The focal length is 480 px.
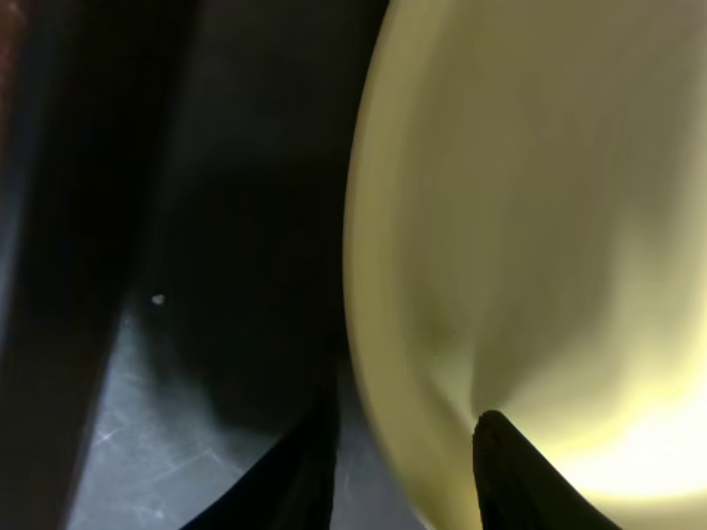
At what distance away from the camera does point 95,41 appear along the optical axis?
0.074 m

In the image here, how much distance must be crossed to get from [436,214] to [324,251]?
0.073 feet

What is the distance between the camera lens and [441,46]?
3.21 inches

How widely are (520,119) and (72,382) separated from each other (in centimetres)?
9.4

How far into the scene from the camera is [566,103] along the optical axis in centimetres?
8.9

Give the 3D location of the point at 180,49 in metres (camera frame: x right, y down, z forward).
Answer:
(-0.026, -0.033, 0.076)

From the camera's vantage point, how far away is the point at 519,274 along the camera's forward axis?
0.320ft

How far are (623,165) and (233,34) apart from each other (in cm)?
7.8

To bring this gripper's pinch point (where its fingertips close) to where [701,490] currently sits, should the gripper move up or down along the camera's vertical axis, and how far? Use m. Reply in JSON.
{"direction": "down", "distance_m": 0.028}

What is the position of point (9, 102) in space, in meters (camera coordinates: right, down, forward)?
(-0.050, -0.024, 0.074)

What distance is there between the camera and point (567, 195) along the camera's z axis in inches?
3.70

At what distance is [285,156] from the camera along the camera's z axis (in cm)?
8.4

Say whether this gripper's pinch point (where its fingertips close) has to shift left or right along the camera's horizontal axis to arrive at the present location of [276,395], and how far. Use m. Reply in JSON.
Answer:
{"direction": "left", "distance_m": 0.024}

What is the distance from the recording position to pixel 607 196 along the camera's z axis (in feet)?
0.313

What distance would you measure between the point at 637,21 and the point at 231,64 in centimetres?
7.5

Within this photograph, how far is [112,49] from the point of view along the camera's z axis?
7.5cm

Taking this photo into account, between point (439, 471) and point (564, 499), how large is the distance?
0.045 metres

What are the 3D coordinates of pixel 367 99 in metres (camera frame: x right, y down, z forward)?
(0.003, -0.028, 0.082)

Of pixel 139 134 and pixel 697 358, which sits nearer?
pixel 139 134

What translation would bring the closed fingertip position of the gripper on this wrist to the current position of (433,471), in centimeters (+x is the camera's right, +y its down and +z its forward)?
(0.8, 1.0, 0.5)

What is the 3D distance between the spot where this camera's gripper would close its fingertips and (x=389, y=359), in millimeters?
16

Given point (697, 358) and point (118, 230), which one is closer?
point (118, 230)

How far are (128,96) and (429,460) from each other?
0.284 ft

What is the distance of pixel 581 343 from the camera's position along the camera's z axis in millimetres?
104
